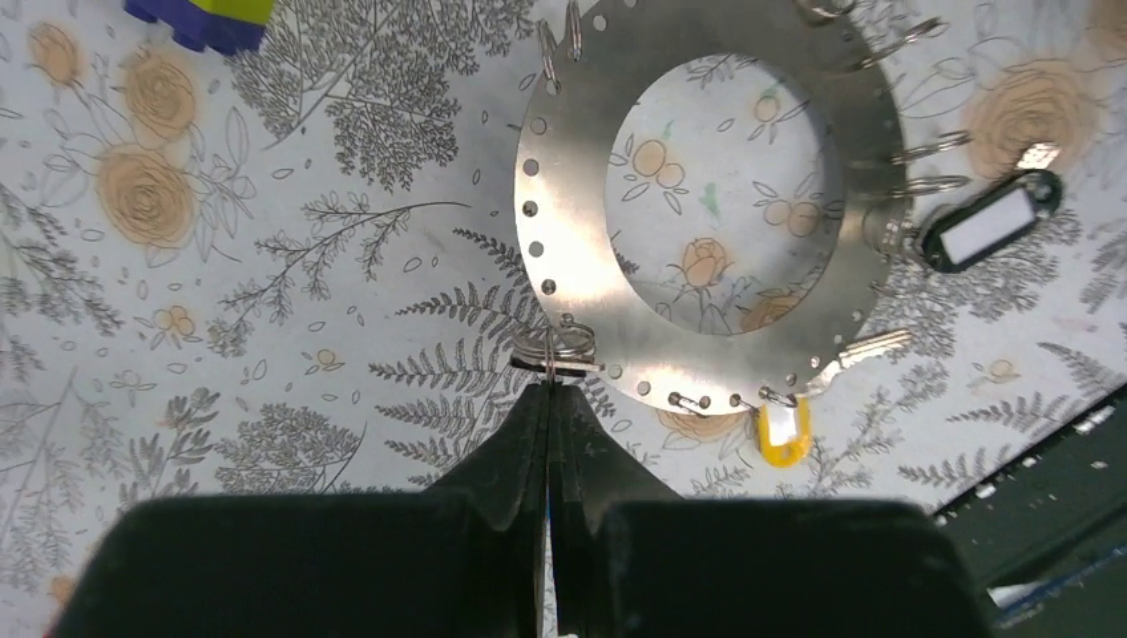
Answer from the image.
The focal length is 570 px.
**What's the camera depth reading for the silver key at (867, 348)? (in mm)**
221

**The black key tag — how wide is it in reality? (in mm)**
20

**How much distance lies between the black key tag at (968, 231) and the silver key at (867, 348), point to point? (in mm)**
54

